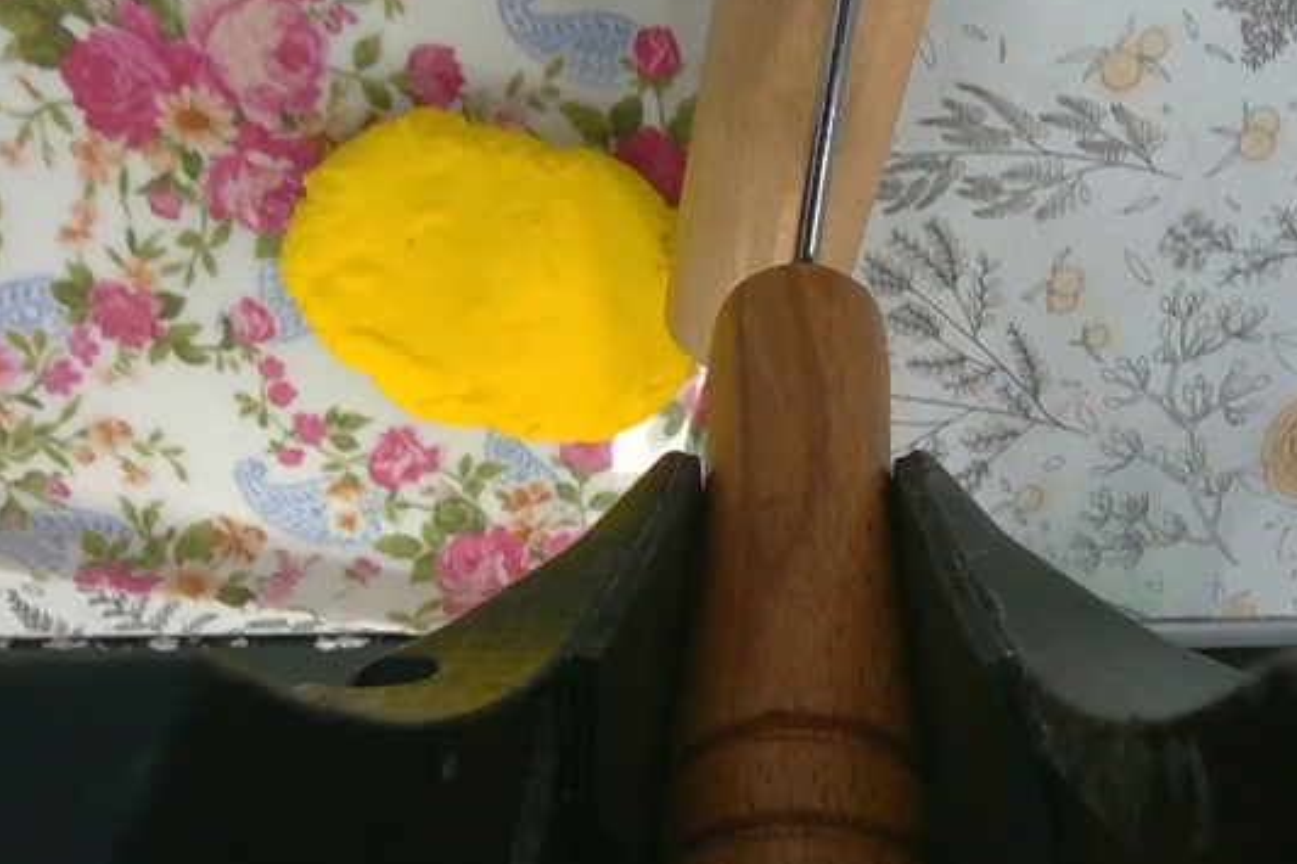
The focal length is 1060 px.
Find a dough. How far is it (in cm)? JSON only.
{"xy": [480, 278], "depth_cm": 25.7}
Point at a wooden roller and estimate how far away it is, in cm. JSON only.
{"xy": [794, 118], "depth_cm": 19.5}
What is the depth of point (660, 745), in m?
0.114
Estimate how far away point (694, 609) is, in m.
0.122
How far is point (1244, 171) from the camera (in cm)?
29.9
